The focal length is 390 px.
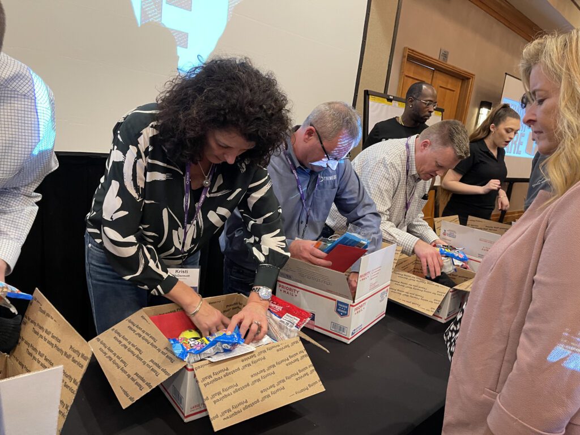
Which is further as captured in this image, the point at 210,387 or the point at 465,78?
the point at 465,78

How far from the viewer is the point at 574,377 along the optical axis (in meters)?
0.58

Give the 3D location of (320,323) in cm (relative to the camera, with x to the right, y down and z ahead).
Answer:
(9, 32, 119)

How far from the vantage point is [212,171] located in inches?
41.8

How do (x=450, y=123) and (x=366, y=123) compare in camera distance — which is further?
(x=366, y=123)

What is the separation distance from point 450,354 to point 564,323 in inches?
20.0

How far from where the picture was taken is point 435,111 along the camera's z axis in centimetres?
450

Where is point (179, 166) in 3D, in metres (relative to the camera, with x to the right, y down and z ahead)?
(-0.28, -0.13, 0.99)

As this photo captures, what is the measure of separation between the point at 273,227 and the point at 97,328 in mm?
609

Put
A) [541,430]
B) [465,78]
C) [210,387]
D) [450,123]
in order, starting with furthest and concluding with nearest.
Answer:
1. [465,78]
2. [450,123]
3. [210,387]
4. [541,430]

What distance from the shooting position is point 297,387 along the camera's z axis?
0.82 meters

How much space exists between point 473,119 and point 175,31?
4862 mm

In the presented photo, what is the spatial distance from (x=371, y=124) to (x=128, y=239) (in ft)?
9.57

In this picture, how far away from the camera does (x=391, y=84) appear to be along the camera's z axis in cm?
416

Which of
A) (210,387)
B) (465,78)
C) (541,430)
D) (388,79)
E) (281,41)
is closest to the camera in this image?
(541,430)

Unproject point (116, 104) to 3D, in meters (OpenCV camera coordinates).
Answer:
(-0.82, -0.53, 1.83)

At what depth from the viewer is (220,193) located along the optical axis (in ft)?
3.57

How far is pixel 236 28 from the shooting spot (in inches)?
83.4

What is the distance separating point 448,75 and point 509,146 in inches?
66.3

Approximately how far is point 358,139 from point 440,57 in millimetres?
3859

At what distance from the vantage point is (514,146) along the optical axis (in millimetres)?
6055

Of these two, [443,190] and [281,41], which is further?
[443,190]

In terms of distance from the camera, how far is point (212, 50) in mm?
2045
